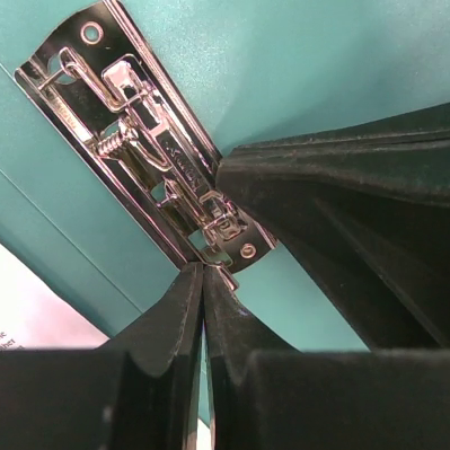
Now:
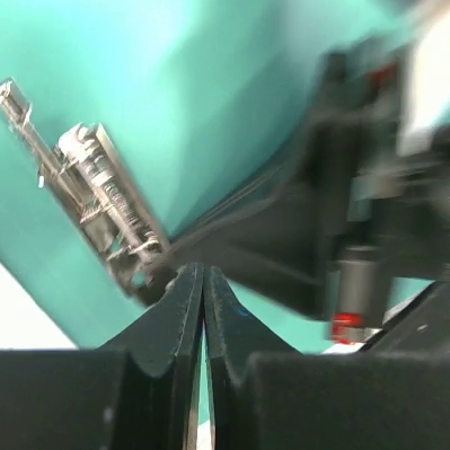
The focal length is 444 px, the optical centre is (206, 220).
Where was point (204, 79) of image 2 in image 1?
hidden
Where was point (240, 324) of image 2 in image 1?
on the gripper
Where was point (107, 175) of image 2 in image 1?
moved
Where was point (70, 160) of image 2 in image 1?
moved
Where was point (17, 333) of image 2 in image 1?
out of view
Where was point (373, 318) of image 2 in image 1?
moved
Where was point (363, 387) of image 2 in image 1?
on the gripper
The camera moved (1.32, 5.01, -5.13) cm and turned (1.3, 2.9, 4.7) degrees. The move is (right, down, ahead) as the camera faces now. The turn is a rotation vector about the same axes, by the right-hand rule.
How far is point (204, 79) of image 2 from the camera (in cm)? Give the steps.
Same point in image 1: hidden, so can't triangulate
Estimated depth ≈ 20.3 cm
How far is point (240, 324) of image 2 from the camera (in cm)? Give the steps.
Same point in image 1: it moves with the camera, so can't triangulate
Estimated depth ≈ 9.2 cm
